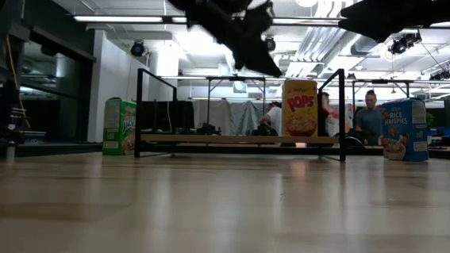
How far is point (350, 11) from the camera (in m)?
0.426
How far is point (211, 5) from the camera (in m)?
0.504
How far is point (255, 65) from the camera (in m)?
0.519
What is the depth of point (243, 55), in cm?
53.5
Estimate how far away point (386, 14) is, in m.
0.395
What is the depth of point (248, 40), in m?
0.440
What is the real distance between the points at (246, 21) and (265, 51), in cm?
6.9
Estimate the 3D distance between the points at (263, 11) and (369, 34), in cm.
20.9
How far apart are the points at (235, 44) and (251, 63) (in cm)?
4.9
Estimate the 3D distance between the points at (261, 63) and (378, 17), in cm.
21.7
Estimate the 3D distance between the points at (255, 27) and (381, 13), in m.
0.199
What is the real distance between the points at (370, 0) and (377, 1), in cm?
1.1
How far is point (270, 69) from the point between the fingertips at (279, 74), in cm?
2.7
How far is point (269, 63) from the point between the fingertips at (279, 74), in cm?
3.3
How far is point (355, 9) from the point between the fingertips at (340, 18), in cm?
4.0
